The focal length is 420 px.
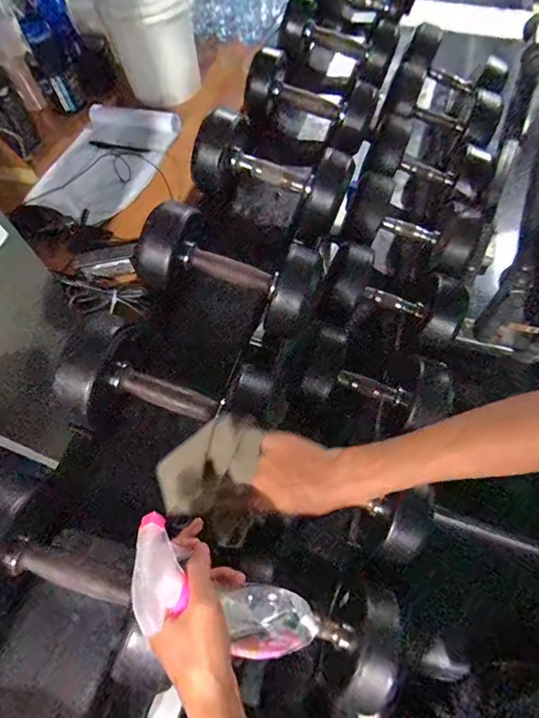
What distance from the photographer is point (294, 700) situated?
66.8 centimetres

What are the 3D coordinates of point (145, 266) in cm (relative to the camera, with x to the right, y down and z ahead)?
(-17.0, -12.7, 57.3)

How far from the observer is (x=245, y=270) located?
0.60 metres

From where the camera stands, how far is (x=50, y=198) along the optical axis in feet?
2.88

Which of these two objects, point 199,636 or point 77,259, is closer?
point 199,636

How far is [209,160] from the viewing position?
2.160 ft

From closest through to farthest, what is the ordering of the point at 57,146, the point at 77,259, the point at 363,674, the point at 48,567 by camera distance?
the point at 48,567 < the point at 363,674 < the point at 77,259 < the point at 57,146

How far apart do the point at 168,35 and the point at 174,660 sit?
1.11m

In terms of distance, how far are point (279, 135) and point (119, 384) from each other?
61.6 centimetres

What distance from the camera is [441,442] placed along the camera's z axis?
15.29 inches

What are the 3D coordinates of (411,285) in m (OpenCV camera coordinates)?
(0.365, -0.190, 1.072)

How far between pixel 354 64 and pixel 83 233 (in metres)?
0.71

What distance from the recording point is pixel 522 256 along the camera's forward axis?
1087 millimetres

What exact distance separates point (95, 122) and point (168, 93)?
0.585 feet

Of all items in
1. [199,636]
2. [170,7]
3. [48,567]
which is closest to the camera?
[199,636]

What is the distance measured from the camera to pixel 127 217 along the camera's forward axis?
2.717 ft

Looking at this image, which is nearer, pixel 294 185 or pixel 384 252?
pixel 294 185

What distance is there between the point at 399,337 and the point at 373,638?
56.7 centimetres

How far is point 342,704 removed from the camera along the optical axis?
26.10 inches

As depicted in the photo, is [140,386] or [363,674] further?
[363,674]

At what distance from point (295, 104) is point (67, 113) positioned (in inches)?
23.68

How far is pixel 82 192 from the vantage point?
89.0cm

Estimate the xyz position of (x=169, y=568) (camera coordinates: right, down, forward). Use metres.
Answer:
(-0.080, 0.167, 0.333)
